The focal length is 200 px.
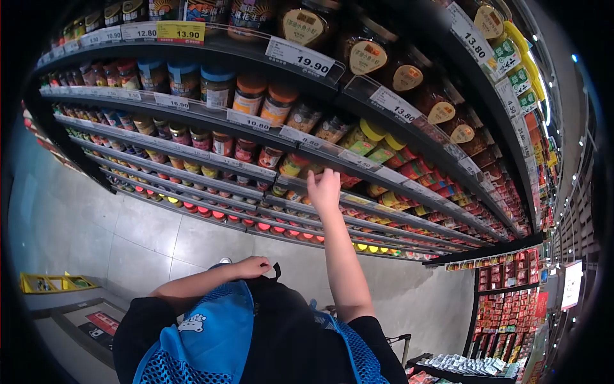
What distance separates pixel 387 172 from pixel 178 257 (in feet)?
4.630

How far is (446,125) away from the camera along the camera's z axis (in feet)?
0.904

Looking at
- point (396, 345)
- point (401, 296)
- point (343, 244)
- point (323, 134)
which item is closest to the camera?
point (323, 134)

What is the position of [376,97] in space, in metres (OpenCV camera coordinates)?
(0.110, -0.151, 0.257)

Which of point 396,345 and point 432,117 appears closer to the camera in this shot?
point 432,117

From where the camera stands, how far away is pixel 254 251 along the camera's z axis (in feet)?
4.711

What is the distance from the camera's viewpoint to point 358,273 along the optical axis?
0.422 meters

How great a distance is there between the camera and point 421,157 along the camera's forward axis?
0.405 m

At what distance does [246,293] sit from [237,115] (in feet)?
1.165

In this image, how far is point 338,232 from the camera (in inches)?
17.40

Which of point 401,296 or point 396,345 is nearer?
point 396,345

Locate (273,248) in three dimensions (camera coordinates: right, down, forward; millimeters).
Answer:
(-242, 395, 1463)

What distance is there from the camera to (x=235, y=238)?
4.582 feet

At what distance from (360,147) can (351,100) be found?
0.477 ft

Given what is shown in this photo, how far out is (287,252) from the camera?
4.849 ft

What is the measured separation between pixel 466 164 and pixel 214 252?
1.486 m

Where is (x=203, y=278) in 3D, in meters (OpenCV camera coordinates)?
(-0.238, 0.192, 0.390)

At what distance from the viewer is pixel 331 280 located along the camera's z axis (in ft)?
1.394

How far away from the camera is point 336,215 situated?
0.455 meters

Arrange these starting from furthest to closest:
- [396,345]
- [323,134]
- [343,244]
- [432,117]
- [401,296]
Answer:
1. [401,296]
2. [396,345]
3. [343,244]
4. [323,134]
5. [432,117]

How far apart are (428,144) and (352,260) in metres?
0.305

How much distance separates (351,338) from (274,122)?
42.4 cm
